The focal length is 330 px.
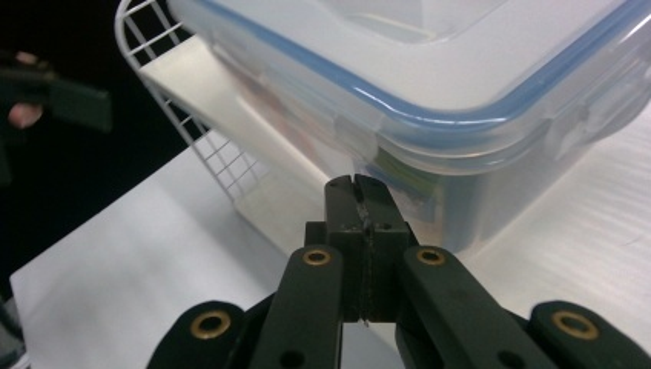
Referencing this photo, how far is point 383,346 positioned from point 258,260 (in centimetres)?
15.9

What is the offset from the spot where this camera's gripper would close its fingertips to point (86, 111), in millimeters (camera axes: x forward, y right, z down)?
(100, -161, -56)

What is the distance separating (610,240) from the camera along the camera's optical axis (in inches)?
11.18

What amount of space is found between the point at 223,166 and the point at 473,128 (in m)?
0.438

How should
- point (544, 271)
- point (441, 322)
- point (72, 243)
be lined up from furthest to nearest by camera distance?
point (72, 243) → point (544, 271) → point (441, 322)

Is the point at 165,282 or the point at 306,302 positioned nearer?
the point at 306,302

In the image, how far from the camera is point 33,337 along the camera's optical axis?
1.230 ft

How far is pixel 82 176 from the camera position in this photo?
952 millimetres

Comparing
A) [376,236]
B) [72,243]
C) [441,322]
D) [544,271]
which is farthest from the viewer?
[72,243]

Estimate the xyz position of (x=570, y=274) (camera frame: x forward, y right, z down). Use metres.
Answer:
(0.272, 0.203, 0.073)

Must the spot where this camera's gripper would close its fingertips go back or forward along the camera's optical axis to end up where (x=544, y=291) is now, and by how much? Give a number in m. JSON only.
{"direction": "forward", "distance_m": 0.156}

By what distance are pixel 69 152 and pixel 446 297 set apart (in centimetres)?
111.5

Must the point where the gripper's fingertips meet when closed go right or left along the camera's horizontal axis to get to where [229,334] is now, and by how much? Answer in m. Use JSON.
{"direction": "left", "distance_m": 0.024}

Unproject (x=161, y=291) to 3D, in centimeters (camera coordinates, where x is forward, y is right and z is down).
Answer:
(37.5, -18.4, 12.0)

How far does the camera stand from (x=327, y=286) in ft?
0.203

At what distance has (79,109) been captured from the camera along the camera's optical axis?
21.1 centimetres

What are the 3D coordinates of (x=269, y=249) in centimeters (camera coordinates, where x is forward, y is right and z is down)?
(37.6, -6.2, 7.3)

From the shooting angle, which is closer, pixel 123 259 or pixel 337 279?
pixel 337 279

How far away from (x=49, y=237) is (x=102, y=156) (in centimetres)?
30.0

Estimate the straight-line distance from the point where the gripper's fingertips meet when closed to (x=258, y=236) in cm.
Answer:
29.5

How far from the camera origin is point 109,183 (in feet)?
3.306

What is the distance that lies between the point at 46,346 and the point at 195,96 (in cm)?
34.9

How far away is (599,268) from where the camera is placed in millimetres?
270

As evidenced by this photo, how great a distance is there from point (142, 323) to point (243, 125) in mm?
286

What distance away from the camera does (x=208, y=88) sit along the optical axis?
23.1 cm

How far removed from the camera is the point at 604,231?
0.290 meters

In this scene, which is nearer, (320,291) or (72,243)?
(320,291)
